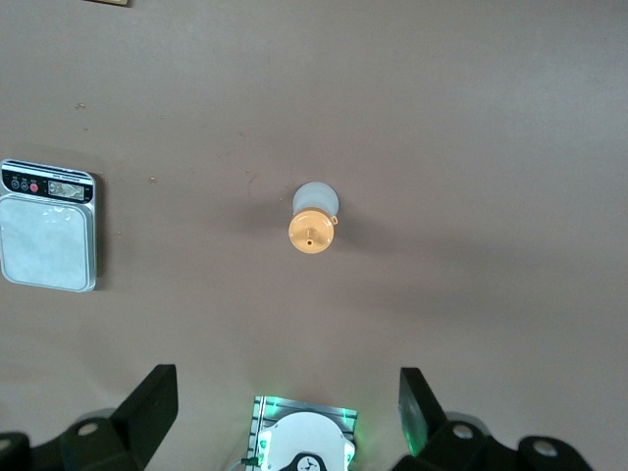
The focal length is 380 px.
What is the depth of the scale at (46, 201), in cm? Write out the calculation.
Physical size: about 19.5 cm
Edge pixels: (48, 166), (48, 287)
Size in the image = 287 - 166 = 121 px
Distance from the camera = focal length * physical size / size in the image = 380 * 19.5 / 121 = 61.2 cm
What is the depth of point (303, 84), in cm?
54.4
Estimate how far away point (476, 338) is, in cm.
65.7
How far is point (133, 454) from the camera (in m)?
0.12
